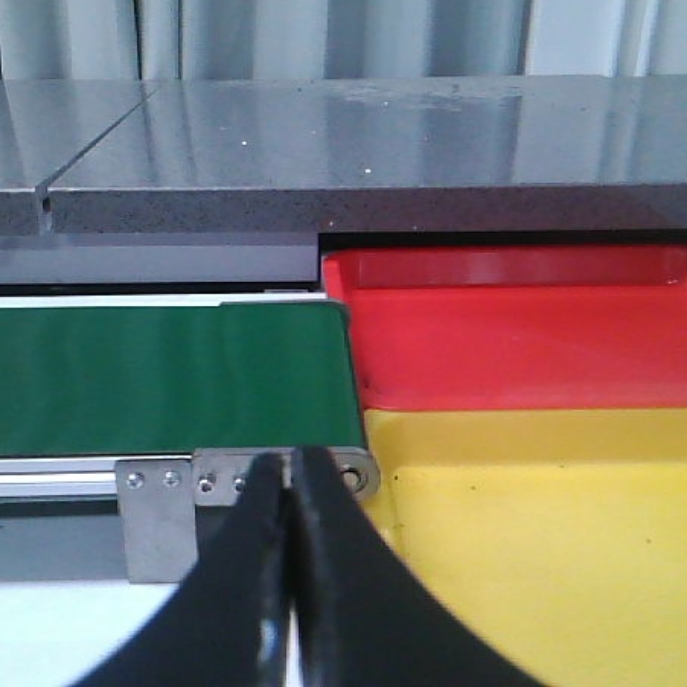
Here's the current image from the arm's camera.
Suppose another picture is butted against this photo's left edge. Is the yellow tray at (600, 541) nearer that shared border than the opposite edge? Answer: no
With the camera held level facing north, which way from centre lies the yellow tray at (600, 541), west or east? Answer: east
